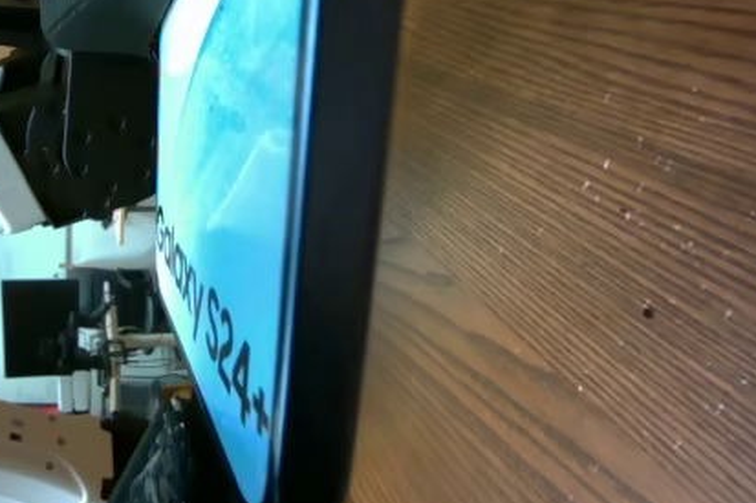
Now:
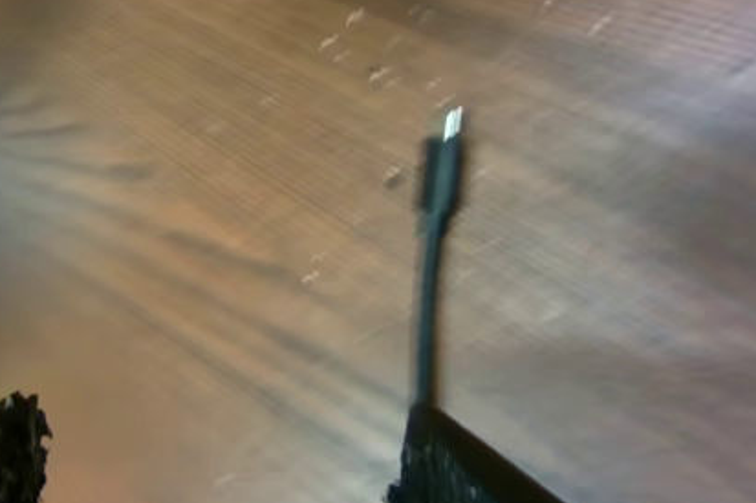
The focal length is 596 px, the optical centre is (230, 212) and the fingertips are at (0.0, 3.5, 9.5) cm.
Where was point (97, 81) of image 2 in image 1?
[420, 207]
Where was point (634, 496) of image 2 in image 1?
out of view
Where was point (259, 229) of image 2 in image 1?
[537, 339]
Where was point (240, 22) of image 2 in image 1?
[518, 166]
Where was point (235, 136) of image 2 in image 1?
[517, 258]
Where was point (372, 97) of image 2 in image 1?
[628, 233]
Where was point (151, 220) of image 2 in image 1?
[456, 320]
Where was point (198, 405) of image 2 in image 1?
[497, 484]
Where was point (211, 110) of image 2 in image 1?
[498, 235]
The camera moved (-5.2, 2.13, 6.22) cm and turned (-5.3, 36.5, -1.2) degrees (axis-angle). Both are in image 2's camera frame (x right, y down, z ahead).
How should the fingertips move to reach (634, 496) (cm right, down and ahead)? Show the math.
Match in image 1: out of view, so can't triangulate
Depth ≈ 13.3 cm
Right of the camera = (x - centre x) · depth / focal length = (634 - 230) · 13.3 / 596 = 9.0 cm
Down from the camera = (y - centre y) · depth / focal length = (496 - 212) · 13.3 / 596 = 6.3 cm
From the fingertips = (right, down, depth) - fingertips = (9.0, 6.3, 13.3) - (0.0, 3.5, 9.5) = (9.0, 2.8, 3.8) cm
Would the fingertips close on that exact spot? no
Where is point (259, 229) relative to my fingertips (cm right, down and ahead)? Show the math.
Match in image 1: (537, 339)
Lens distortion: small
Without the rotation = (537, 339) rotated by (5.3, -36.5, 1.2) degrees = (130, 273)
Shift in x = 130 - 259 = -129 px
Pixels from centre = 130 - 230 = -100 px
Depth = (focal length · move right - pixels from centre · move ahead) / shift = (596 · (-5.2) - (-100) · 6.22) / (-129) = (-3099.2 - (-622)) / (-129) = -2477.2 / (-129) = 19.2 cm
Right of the camera = (x - centre x) · depth / focal length = (259 - 230) · 19.2 / 596 = 0.9 cm
Down from the camera = (y - centre y) · depth / focal length = (229 - 212) · 19.2 / 596 = 0.5 cm
From the fingertips = (right, down, depth) - fingertips = (0.9, 0.5, 19.2) - (0.0, 3.5, 9.5) = (0.9, -3.0, 9.7) cm
Would the fingertips close on that exact spot? no
